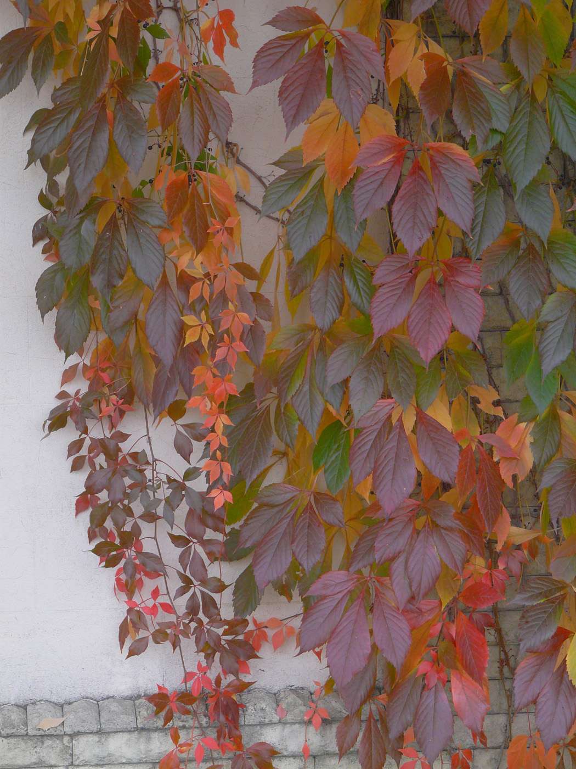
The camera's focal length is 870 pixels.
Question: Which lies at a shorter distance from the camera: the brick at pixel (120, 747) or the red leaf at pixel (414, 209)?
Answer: red leaf

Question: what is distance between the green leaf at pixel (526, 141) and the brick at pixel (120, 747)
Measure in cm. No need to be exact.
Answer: 106

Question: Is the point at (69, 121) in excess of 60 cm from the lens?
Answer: yes

